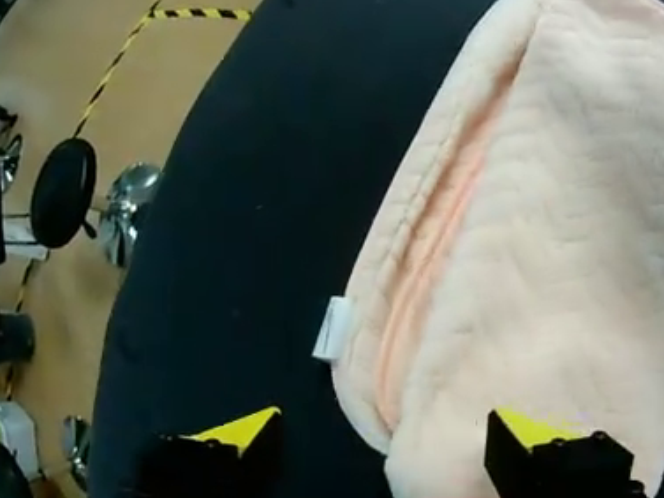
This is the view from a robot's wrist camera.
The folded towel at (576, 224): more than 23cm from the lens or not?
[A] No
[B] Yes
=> [A] No
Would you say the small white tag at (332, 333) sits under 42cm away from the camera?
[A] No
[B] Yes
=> [B] Yes
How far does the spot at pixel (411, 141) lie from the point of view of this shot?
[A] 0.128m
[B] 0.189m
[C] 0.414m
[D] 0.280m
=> [B] 0.189m
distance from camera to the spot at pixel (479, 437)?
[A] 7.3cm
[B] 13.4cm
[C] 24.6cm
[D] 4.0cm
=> [B] 13.4cm
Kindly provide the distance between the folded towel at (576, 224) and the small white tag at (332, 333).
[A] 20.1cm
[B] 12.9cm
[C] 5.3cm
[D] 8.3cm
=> [B] 12.9cm
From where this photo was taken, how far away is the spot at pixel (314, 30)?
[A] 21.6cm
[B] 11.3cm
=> [A] 21.6cm
